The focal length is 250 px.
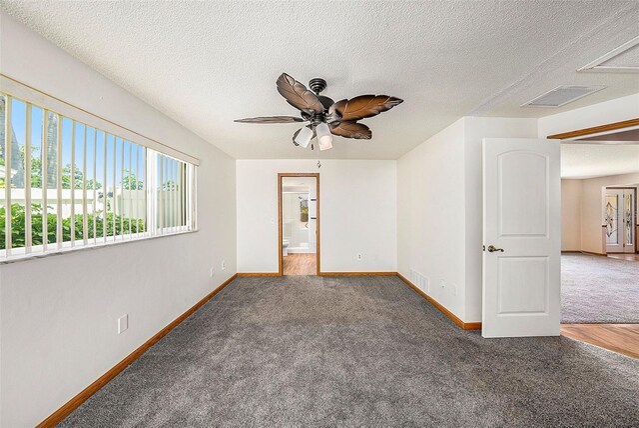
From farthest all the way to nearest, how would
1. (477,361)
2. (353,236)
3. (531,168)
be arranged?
(353,236) > (531,168) > (477,361)

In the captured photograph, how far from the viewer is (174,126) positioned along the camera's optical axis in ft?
8.99

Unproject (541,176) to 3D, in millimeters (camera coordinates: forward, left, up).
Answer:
(2482, -2236, 377)

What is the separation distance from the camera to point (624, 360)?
206 centimetres

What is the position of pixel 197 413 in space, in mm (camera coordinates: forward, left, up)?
(1545, 766, -1248)

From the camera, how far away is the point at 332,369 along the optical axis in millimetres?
1963

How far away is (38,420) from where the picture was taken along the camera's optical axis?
1.40m

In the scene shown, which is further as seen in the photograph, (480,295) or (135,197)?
(480,295)

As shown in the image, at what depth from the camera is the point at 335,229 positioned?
481 cm

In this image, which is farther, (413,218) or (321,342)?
(413,218)

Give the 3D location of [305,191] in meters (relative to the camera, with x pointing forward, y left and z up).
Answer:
(8.13, 0.48, 0.74)

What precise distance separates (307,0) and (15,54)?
1584mm

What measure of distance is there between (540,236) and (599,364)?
1107 millimetres

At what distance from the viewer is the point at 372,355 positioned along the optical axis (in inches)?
84.8

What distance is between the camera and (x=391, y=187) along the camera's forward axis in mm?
4828

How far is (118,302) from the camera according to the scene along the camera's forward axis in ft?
6.45

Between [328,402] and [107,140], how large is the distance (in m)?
2.50

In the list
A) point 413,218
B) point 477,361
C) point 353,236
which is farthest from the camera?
point 353,236

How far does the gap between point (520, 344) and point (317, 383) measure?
1.99 m

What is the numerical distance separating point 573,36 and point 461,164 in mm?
1366

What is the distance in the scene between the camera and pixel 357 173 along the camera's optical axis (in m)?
4.80

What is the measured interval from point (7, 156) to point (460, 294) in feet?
12.1
